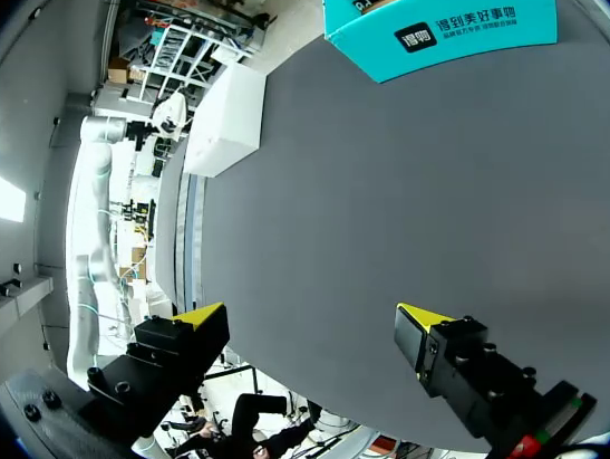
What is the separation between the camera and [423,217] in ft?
1.059

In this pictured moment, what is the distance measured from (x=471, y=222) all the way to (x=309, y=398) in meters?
0.511

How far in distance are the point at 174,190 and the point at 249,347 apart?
4.693 feet

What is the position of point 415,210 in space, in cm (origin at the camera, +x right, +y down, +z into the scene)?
(17.0, -2.9, 33.3)

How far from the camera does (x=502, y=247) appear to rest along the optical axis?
0.231m

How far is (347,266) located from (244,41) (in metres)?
3.523

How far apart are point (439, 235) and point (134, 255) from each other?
4.831m

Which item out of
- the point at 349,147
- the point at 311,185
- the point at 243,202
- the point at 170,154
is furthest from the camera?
the point at 170,154

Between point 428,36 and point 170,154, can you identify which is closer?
point 428,36

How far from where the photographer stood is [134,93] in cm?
335.2

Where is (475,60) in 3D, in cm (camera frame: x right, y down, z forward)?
(28.4, -28.1, 23.4)

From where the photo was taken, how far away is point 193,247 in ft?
3.569

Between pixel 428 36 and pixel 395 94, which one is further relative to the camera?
pixel 395 94

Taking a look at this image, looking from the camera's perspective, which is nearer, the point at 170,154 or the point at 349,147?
the point at 349,147

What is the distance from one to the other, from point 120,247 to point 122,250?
6.7cm

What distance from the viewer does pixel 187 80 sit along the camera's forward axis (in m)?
3.131

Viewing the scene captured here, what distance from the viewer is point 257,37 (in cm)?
251.4

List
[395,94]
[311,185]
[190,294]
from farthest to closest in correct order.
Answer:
[190,294] > [311,185] > [395,94]

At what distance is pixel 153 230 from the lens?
3.351m

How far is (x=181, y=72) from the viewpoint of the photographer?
10.657 ft

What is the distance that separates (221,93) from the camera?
62.4 centimetres

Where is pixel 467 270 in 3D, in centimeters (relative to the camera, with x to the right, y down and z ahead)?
(22.6, 6.0, 26.6)

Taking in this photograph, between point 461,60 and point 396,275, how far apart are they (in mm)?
392
